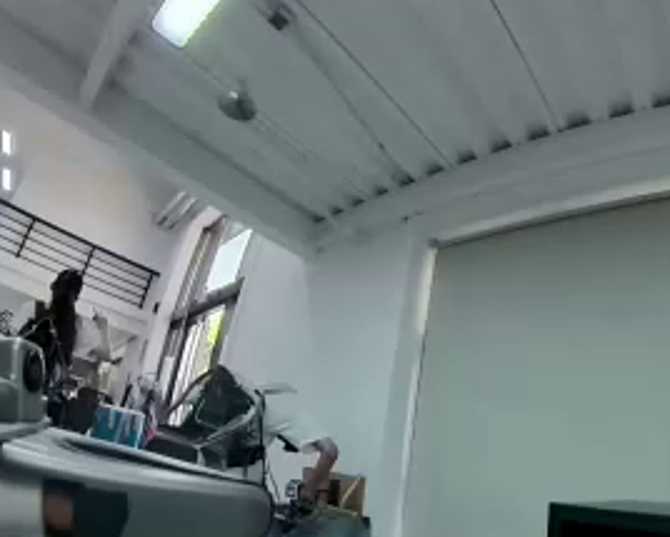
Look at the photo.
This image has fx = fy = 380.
(1) Which one is farther, camera-wise: pixel <426, 288> or pixel <476, 103>?
Solution: pixel <426, 288>
(2) How far is pixel <263, 133> from me, looking through this camera (cm)? No need to be exact. Number only.
Solution: 266
(3) Depth check: is pixel <338, 518> in front of pixel <156, 218> from the camera's point of view?
Solution: yes
(4) Please report the distance between the lens and pixel <493, 308>. I need it in cm. No need to be exact. Number only.
Solution: 203
(5) I'm checking: pixel <441, 111> further than 100 cm from the camera?
Solution: yes
